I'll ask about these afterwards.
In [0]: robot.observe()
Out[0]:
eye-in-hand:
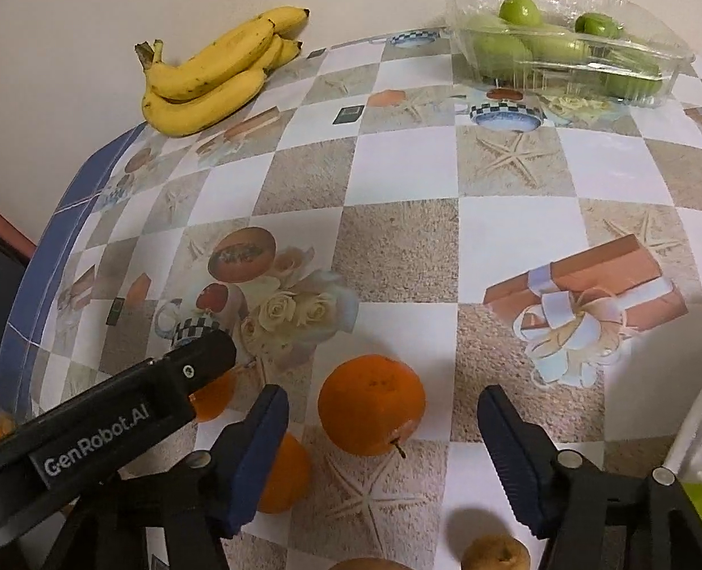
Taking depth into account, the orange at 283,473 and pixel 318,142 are 21 centimetres apart.
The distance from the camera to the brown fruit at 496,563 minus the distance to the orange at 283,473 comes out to -4 centimetres.
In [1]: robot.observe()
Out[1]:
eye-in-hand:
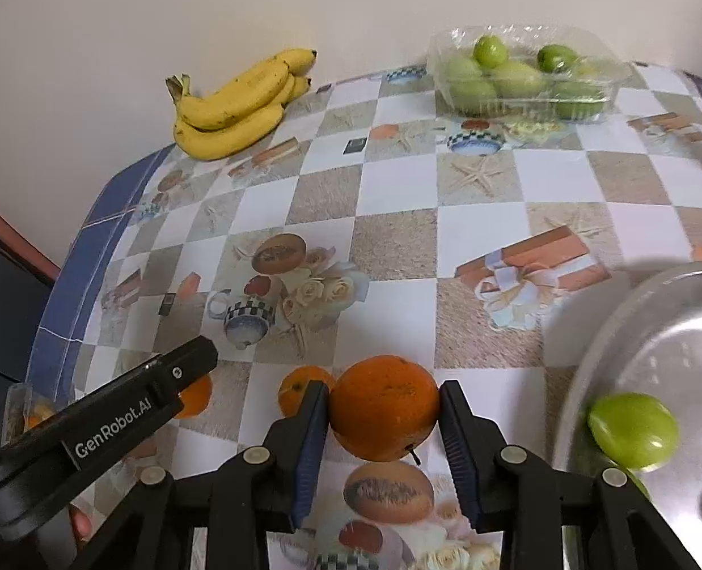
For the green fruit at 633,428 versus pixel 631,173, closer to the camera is the green fruit at 633,428.
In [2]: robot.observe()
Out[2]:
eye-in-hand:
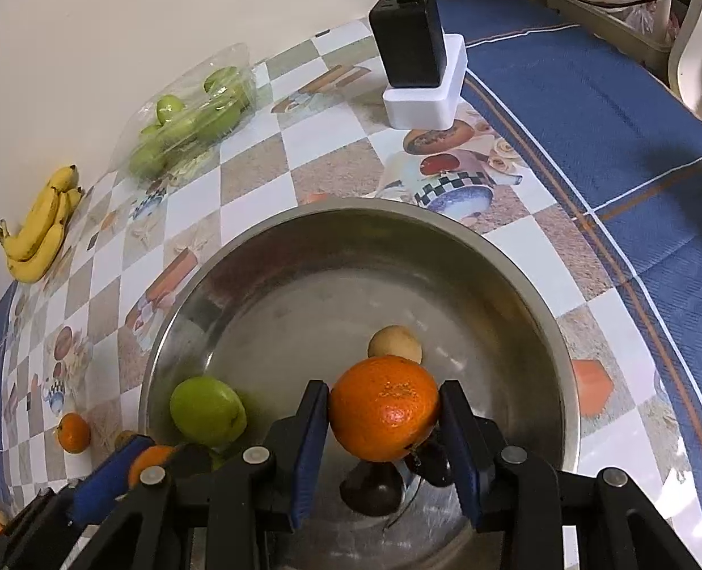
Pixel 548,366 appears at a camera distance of 12 centimetres.
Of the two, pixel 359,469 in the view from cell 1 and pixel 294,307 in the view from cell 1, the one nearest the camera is pixel 359,469 in the view from cell 1.
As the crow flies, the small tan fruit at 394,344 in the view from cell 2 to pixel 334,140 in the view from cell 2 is 18 centimetres.
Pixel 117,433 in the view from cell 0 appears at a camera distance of 7 centimetres.
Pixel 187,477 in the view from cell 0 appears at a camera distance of 7 centimetres.
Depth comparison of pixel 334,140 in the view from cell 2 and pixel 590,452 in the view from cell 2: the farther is pixel 334,140 in the view from cell 2.
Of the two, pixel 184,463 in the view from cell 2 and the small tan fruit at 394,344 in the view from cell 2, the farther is the small tan fruit at 394,344 in the view from cell 2.
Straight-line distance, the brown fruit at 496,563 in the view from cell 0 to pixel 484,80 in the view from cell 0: 29 centimetres.
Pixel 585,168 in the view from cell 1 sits 22 centimetres from the camera.
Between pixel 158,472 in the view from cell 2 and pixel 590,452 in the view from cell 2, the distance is 17 centimetres.
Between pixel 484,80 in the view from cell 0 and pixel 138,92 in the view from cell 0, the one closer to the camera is pixel 484,80 in the view from cell 0.
